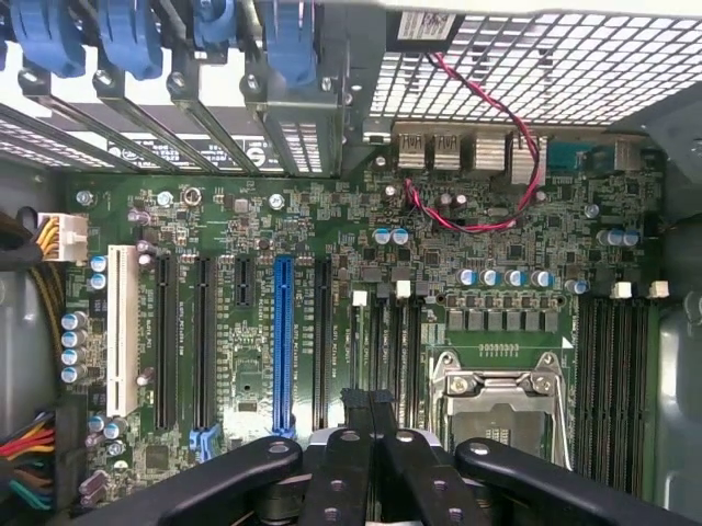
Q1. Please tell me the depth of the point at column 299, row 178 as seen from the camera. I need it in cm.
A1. About 23.1 cm.

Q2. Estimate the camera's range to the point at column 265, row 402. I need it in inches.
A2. About 9.1 in.

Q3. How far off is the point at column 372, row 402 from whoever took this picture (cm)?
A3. About 13.8 cm.

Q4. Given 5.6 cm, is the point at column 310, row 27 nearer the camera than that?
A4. No.

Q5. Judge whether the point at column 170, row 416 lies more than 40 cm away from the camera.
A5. No.

